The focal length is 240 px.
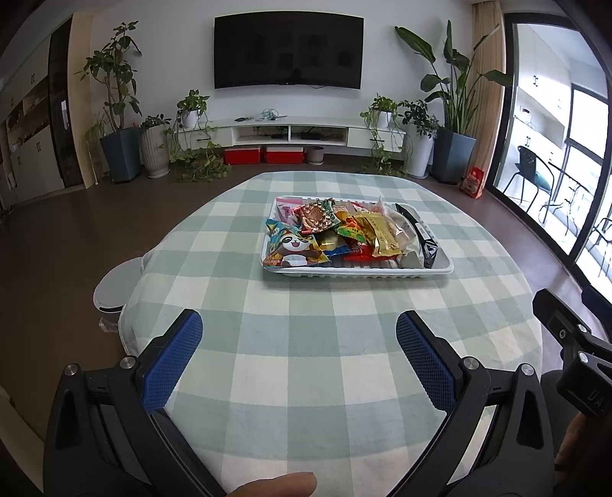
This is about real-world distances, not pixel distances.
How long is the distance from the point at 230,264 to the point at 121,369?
0.916ft

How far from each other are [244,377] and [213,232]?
0.872 ft

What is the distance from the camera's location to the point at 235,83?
5.532 ft

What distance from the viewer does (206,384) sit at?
192 millimetres

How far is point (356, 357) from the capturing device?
0.731 ft

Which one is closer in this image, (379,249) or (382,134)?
(379,249)

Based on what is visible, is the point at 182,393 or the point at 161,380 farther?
the point at 182,393

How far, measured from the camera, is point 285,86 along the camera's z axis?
178.0 cm

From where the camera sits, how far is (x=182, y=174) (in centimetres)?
181.8

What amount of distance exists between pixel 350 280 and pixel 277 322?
0.117 meters

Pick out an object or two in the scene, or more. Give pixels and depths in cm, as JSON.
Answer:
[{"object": "panda-print bag", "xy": [294, 249], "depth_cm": 29.2}, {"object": "black packet", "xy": [420, 237], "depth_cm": 33.5}, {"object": "gold packet", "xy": [382, 235], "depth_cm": 31.9}, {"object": "white ribbed tray", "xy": [359, 272], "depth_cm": 28.5}, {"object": "white round bin", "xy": [112, 291], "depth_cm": 48.4}, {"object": "green-and-white checked cloth", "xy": [306, 382], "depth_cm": 20.1}]

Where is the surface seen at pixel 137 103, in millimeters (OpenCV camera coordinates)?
(-1512, -1332, 1526)

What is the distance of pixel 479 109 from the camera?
1.622m

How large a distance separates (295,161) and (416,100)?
1418mm

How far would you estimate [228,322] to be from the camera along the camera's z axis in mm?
254

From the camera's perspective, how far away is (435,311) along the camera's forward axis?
0.876 feet

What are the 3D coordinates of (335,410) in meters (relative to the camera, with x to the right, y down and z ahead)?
(0.034, 0.152, 0.177)

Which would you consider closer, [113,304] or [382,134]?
[113,304]
